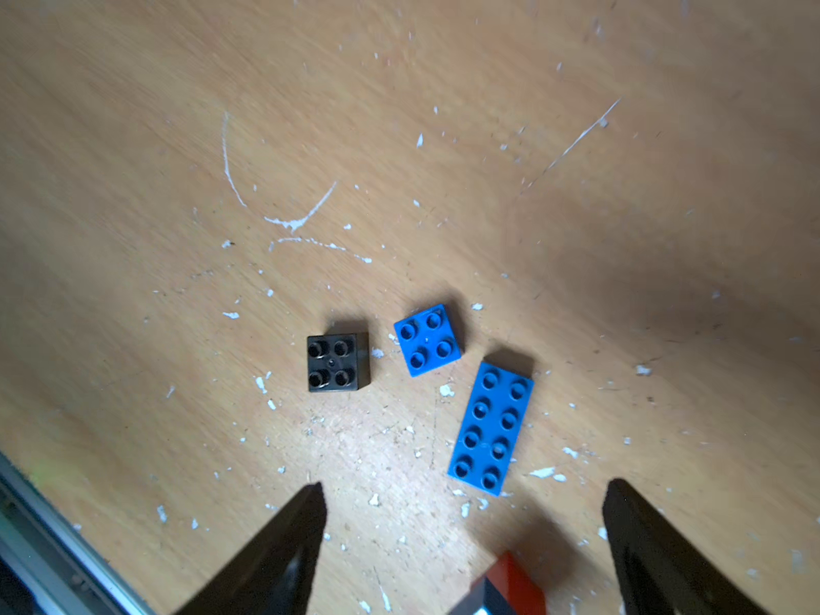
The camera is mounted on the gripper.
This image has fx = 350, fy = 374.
Prompt: Left or right: where is the blue oblong lego brick at 492,421 relative to the jaws?
Options: right | left
Response: right

Prompt: Depth estimate for the blue oblong lego brick at 492,421, please.
Options: 7.6 inches | 3.9 inches | 14.6 inches
Response: 7.6 inches

